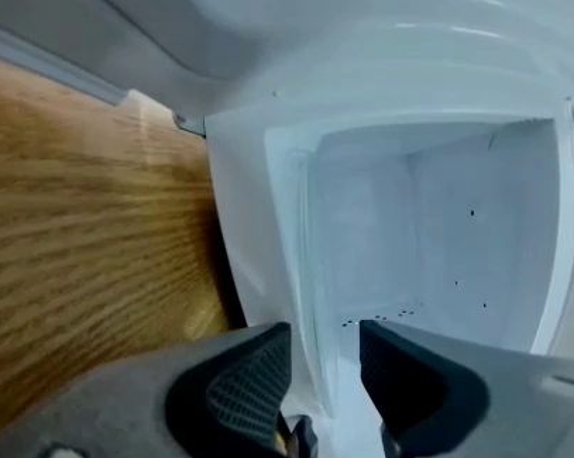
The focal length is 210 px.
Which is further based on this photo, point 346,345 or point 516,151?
point 346,345

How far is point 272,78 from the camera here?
6.6cm

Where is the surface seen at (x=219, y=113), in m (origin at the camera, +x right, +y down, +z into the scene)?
(-0.031, -0.050, 0.086)

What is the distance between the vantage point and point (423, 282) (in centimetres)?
31.5

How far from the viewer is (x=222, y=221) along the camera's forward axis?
3.86 inches

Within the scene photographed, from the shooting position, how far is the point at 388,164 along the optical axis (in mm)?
300

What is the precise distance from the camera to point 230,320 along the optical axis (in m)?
0.135

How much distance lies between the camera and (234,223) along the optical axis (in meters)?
0.097

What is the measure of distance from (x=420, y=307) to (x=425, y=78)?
1.215ft

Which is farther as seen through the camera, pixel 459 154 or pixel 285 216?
pixel 459 154

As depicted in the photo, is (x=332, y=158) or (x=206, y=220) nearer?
(x=206, y=220)

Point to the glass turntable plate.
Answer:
(309,260)

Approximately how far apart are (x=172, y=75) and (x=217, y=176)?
46 millimetres

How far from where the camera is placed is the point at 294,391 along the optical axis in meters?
0.123

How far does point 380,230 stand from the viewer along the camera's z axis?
326mm

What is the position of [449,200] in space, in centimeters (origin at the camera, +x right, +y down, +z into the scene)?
(20.6, -3.6, 22.1)

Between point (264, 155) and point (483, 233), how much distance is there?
0.230m

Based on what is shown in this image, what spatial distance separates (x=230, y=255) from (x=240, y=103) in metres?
0.067
